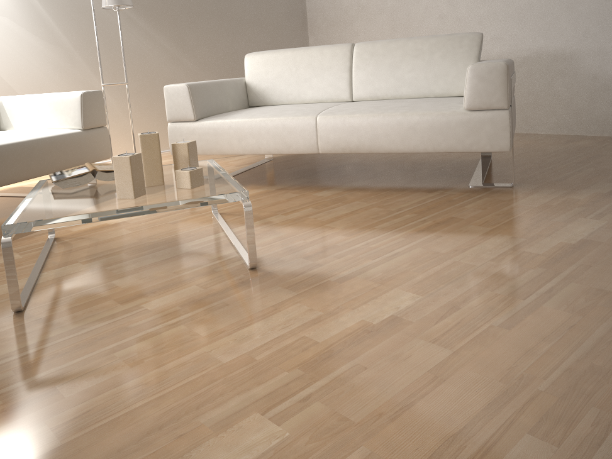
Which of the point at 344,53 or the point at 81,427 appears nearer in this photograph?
the point at 81,427

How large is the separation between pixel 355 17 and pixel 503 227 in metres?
3.56

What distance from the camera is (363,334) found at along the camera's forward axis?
52.1 inches

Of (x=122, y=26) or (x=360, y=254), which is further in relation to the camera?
(x=122, y=26)

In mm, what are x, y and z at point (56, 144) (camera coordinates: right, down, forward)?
(-1248, -421, 2718)

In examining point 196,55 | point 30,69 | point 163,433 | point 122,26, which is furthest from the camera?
point 196,55

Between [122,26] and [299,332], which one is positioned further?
[122,26]

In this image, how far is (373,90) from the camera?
309 centimetres

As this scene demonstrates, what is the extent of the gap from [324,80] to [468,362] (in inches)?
91.7

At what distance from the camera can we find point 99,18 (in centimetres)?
399

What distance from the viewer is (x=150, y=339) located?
137 cm

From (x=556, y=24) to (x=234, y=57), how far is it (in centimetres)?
269

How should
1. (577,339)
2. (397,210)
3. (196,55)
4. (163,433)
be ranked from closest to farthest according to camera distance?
1. (163,433)
2. (577,339)
3. (397,210)
4. (196,55)

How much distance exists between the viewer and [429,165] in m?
3.17

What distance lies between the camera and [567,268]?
1.60 meters

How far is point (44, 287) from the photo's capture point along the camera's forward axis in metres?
1.76

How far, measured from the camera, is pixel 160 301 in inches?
62.5

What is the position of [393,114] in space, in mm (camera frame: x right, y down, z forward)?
(404, -527, 2499)

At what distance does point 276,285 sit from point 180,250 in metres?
0.53

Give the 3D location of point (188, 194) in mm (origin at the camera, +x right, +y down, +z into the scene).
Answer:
(-370, -110, 1731)

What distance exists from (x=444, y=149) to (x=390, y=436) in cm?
170

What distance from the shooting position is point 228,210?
8.26ft

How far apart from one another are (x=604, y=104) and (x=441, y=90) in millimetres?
1436
